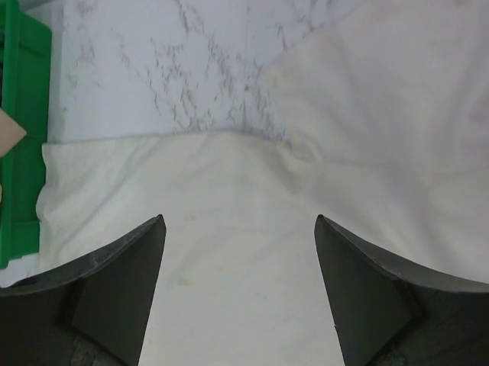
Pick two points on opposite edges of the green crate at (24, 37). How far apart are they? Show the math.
Actual size ≈ 33.6 cm
Edge pixels: (25, 14), (25, 254)
Apparent size = 254 - 14 = 240 px
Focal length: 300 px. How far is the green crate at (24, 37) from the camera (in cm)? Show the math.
Depth = focal length × actual size / apparent size = 300 × 33.6 / 240 = 42.0 cm
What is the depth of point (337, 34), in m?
0.26
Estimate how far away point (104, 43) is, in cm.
39.8
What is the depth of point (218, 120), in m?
0.31
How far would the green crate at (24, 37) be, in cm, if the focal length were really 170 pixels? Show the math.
Depth = focal length × actual size / apparent size = 170 × 33.6 / 240 = 23.8 cm
